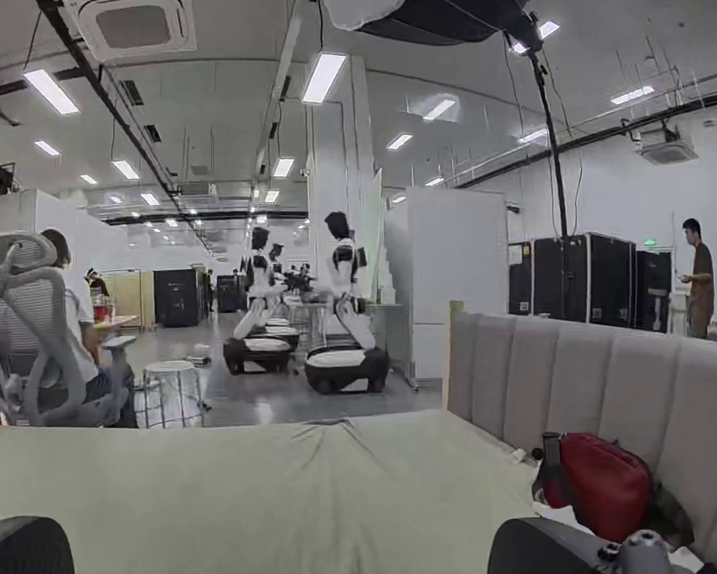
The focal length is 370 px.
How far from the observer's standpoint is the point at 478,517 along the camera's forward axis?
0.603m

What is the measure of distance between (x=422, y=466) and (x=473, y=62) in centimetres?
721.4

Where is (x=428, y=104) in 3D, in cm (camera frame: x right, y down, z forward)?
(155.6, -374.9, 717.8)

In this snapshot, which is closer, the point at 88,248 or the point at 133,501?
the point at 133,501

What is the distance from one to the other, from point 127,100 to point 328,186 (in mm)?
4443

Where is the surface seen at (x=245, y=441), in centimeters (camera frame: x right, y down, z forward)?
(-30.6, 42.9, 93.5)

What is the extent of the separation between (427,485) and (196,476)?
1.724ft

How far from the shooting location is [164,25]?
2.450 m

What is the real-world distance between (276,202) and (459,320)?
7.256m

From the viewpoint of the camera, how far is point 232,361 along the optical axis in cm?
357.4

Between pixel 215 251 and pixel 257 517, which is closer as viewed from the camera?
pixel 257 517

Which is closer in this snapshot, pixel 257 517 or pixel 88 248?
pixel 257 517

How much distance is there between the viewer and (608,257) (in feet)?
12.004

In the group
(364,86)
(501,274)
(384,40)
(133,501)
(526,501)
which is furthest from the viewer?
(364,86)

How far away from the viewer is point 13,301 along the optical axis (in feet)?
2.852

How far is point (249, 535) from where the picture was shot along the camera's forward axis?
52.7 cm

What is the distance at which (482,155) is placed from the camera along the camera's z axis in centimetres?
811.7

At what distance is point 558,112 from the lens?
6239 mm

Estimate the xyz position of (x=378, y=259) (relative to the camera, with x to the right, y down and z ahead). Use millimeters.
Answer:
(199, -271, 3721)

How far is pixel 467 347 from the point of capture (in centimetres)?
115.7

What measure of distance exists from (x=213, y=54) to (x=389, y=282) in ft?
16.574

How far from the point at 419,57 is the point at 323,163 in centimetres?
269.8

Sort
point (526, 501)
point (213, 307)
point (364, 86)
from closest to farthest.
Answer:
point (526, 501) < point (364, 86) < point (213, 307)
